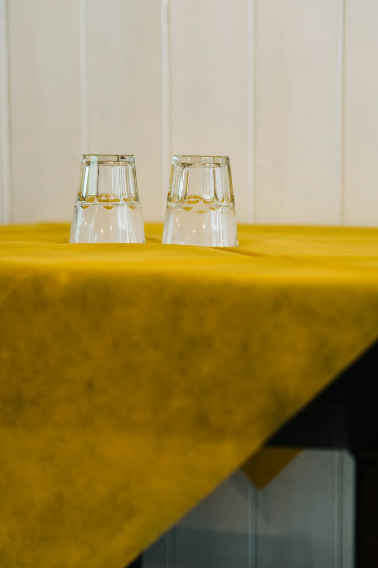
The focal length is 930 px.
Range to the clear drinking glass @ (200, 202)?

Roughly 0.92 meters.

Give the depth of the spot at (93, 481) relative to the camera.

About 0.74 meters from the camera.

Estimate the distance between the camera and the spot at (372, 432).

Somewhere near 0.73 meters.

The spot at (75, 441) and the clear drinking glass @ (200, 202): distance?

About 0.29 meters apart.

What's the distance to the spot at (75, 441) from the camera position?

Maybe 0.74 meters.

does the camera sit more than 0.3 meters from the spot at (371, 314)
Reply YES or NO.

YES

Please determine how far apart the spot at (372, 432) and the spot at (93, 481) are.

The distance is about 0.22 meters.

